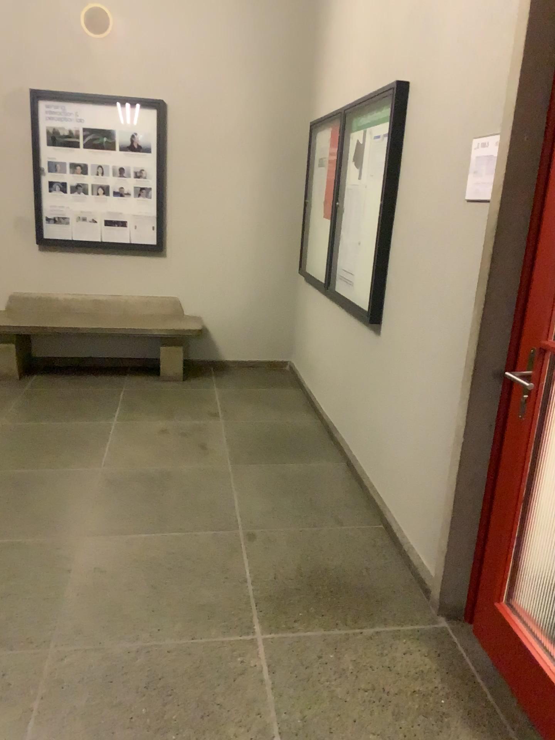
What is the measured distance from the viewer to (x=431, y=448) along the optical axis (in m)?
2.47

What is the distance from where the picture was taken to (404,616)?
2.26 meters

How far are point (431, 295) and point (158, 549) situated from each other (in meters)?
1.55

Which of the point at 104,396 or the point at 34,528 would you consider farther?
the point at 104,396

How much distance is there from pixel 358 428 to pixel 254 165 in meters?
2.56

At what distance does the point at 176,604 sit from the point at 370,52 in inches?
115

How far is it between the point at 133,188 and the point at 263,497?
288 cm

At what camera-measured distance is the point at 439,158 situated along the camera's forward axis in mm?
2424

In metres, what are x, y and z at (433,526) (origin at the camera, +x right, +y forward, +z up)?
(0.62, 2.39, -0.64)

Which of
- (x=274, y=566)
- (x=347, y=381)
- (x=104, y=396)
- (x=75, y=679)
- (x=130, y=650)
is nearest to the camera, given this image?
(x=75, y=679)

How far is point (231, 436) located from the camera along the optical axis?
378cm

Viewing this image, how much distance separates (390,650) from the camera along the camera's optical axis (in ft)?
6.83

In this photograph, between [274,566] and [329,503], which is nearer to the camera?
[274,566]

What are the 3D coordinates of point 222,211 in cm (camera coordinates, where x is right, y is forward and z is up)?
(-44, 495, 122)

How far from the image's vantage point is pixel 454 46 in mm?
2289

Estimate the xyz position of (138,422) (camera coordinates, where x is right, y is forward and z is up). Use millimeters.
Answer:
(-883, 3920, -386)

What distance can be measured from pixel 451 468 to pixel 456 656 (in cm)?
63

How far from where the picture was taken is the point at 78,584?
2.33m

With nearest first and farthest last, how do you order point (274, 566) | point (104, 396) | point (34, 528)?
point (274, 566), point (34, 528), point (104, 396)

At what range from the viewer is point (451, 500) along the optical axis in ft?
7.09

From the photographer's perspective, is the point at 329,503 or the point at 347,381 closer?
the point at 329,503

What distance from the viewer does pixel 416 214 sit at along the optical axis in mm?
2670

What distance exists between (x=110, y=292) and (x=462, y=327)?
345 cm
